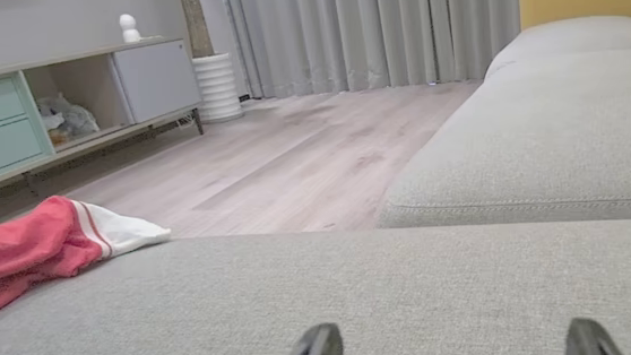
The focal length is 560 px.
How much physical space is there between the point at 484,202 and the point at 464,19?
317.0 centimetres

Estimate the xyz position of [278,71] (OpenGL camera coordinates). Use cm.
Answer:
(-22.1, 69.4, -415.2)

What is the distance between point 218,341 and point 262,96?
3.958 m

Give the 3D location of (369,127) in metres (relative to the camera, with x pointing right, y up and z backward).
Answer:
(0.258, 0.236, -2.757)

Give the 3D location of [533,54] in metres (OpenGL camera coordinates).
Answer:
(0.639, 0.370, -1.657)

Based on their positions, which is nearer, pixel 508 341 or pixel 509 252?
pixel 508 341

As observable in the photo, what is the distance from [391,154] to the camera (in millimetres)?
2245

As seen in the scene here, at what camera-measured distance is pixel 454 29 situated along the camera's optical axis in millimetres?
3596

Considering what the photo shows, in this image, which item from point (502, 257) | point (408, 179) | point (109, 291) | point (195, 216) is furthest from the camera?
point (195, 216)

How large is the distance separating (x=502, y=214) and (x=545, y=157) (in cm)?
10.1

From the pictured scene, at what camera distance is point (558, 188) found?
608 mm

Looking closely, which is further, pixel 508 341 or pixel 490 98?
pixel 490 98

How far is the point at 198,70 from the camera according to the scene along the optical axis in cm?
346.1

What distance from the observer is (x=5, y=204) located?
256.8 centimetres

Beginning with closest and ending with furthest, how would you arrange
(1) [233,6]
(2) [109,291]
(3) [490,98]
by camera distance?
1. (2) [109,291]
2. (3) [490,98]
3. (1) [233,6]

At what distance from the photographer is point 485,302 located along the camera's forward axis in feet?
1.024

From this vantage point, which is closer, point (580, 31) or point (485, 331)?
point (485, 331)

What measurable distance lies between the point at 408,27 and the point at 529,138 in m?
3.124

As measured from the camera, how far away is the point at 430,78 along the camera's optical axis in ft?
12.278

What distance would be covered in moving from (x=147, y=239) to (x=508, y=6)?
3308 mm

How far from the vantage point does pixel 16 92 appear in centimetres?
239.6

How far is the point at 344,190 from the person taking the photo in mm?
1923

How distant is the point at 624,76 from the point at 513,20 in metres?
2.598
